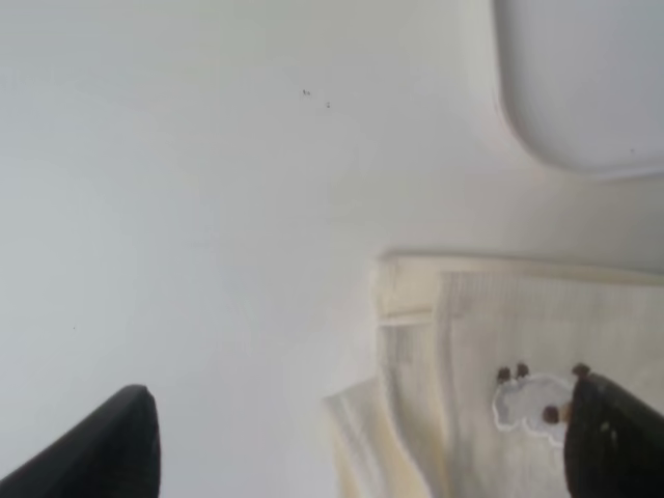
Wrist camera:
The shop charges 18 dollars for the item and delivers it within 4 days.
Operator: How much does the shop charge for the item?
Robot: The shop charges 18 dollars for it.
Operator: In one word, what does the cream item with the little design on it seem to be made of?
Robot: Fabric
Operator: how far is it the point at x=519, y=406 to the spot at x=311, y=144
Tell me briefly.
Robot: About 124mm apart.
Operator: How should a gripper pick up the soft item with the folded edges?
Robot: Pinch a folded edge gently.
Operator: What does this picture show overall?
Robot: A pale surface with a folded cream cloth bearing a white and brown design, the rounded corner of a white object, and dark gripper tips at the bottom edge.
